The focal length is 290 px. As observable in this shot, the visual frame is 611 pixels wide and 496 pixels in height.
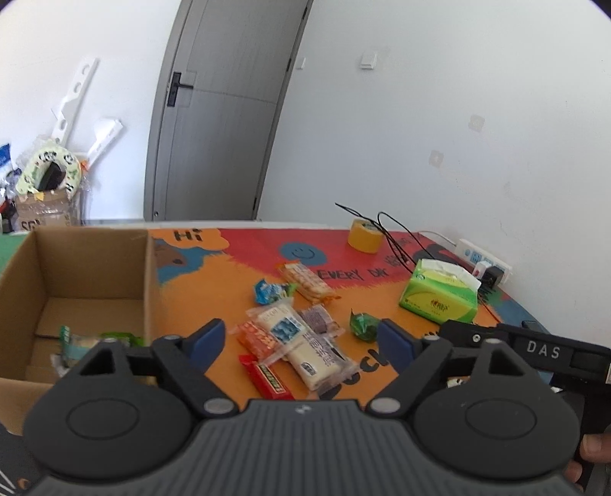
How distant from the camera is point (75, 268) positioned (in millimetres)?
253

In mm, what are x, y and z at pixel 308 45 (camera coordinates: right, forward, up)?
(39, 1515, 1399)

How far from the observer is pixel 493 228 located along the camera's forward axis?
713 millimetres

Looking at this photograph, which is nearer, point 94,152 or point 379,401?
point 379,401

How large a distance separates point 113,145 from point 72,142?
0.301 meters

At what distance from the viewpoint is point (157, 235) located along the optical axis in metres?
0.468

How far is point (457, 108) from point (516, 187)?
1.132 ft

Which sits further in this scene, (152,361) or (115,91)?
(115,91)

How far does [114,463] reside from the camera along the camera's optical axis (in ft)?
0.112

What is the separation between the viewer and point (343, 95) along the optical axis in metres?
1.273

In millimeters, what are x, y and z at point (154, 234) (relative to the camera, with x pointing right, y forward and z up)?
(-270, 468, 38)

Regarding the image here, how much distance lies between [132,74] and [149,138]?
454 millimetres

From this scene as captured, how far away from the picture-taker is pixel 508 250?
26.44 inches

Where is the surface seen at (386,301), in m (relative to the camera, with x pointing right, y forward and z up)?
(0.145, 0.474, -0.079)

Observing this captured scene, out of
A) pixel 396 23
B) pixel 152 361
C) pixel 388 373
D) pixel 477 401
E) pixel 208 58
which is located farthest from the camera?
pixel 208 58

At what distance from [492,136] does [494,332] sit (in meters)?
0.826

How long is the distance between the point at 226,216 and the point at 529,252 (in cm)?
195.7

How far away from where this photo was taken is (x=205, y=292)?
1.230 ft

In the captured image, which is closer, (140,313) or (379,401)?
(379,401)

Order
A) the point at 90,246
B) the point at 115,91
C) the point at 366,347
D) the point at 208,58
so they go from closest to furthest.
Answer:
1. the point at 90,246
2. the point at 366,347
3. the point at 115,91
4. the point at 208,58

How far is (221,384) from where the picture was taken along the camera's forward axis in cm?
25.7

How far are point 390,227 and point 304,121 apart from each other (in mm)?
917

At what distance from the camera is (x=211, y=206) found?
6.602 ft
